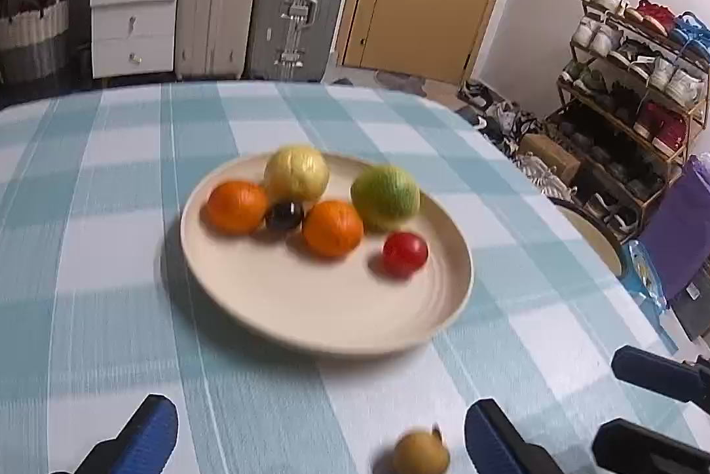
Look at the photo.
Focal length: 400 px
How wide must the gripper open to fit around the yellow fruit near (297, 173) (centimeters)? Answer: Maybe 5.0 cm.
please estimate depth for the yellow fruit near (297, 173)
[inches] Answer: Approximately 11.5 in.
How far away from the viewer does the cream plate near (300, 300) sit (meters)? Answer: It's about 0.265 m away.
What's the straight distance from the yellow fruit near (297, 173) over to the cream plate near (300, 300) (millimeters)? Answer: My estimate is 98 mm.
